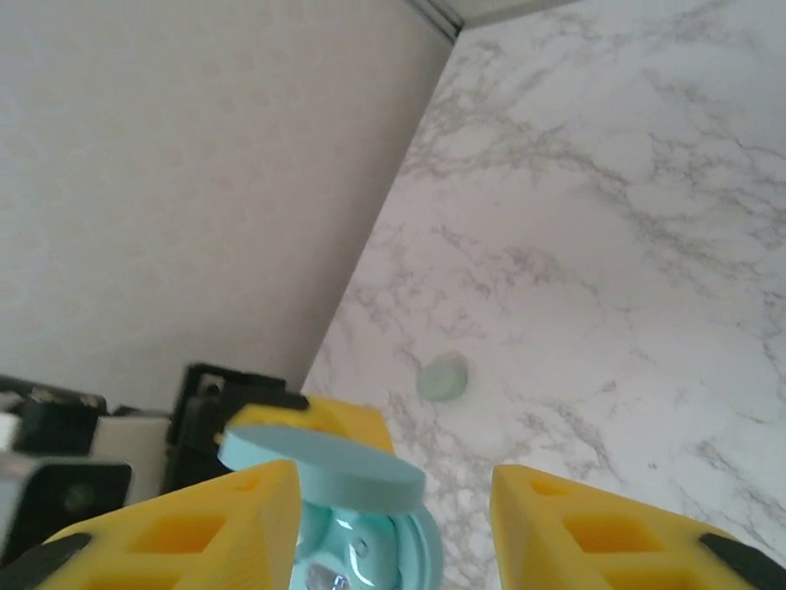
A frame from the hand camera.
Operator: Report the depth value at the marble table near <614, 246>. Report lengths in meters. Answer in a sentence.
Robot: The marble table near <614, 246> lies at roughly 0.461 m from the camera.
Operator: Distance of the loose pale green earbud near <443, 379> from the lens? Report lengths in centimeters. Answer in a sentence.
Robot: From where the picture was taken, the loose pale green earbud near <443, 379> is about 55.2 cm away.
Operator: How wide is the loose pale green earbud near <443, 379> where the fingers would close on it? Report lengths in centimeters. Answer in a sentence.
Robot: The loose pale green earbud near <443, 379> is roughly 6.3 cm across.
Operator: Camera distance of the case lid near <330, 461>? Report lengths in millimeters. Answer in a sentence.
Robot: Looking through the camera, the case lid near <330, 461> is about 114 mm away.
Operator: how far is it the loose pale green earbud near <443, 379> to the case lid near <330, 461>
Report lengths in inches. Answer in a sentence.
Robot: The loose pale green earbud near <443, 379> and the case lid near <330, 461> sit about 17.6 in from each other.
